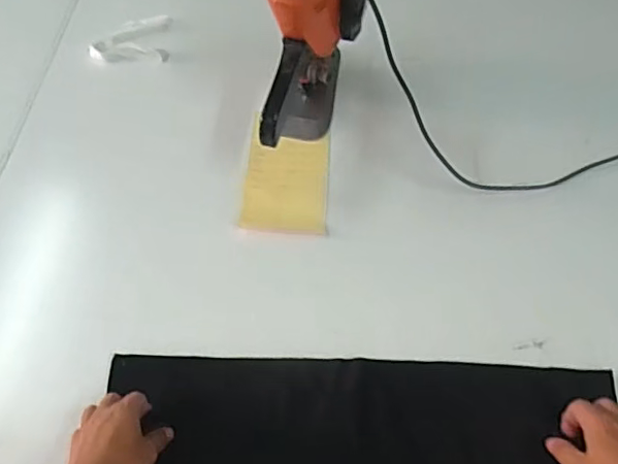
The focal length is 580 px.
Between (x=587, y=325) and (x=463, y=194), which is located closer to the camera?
(x=587, y=325)

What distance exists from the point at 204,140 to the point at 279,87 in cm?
18.7

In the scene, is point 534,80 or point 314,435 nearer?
point 314,435

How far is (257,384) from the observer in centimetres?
59.8

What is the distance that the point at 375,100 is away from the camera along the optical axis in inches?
32.47

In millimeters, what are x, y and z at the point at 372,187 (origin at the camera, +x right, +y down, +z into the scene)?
(82, -57, 744)

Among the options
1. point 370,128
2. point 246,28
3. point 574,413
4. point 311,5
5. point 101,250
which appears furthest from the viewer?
point 246,28

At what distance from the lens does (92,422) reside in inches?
20.58

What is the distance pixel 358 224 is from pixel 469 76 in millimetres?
239

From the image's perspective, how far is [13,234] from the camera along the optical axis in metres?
0.717

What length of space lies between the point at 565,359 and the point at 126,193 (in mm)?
564

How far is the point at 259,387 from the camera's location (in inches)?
23.45

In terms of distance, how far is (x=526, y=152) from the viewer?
763mm

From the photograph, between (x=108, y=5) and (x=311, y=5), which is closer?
(x=311, y=5)

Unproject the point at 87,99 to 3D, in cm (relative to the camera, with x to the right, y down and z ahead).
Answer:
(-31.2, -18.5, 81.2)

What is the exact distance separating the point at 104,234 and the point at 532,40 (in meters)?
0.595

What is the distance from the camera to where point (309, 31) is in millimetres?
642

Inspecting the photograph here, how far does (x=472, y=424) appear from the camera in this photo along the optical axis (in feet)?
1.873

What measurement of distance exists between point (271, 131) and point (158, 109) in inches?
9.74

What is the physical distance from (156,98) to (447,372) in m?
0.545

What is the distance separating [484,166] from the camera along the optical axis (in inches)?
29.88

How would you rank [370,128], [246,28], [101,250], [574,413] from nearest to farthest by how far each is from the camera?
1. [574,413]
2. [101,250]
3. [370,128]
4. [246,28]

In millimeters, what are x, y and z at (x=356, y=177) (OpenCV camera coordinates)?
(61, -69, 753)
